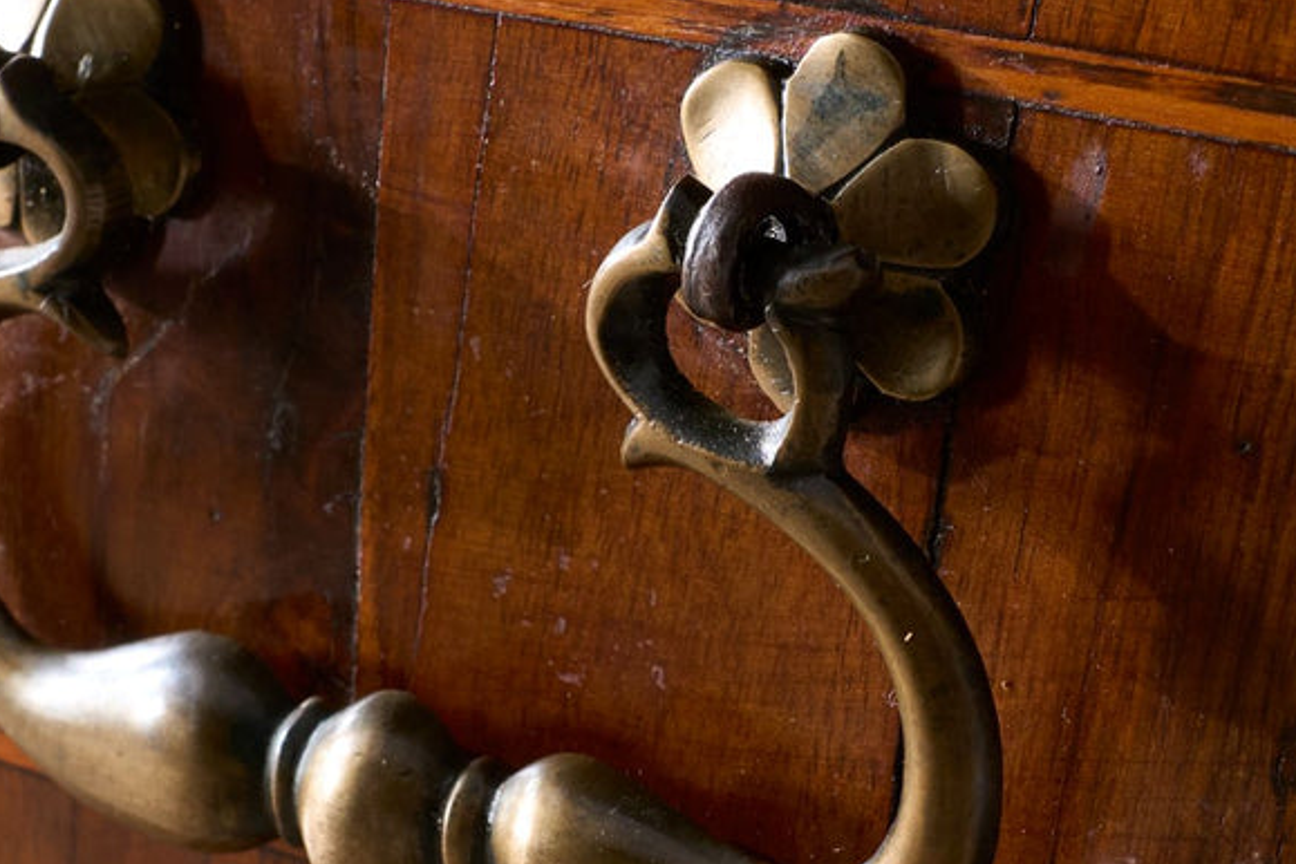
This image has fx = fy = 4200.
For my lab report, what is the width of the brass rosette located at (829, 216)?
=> approximately 3.5 cm
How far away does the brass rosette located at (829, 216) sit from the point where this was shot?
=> approximately 36.6 cm
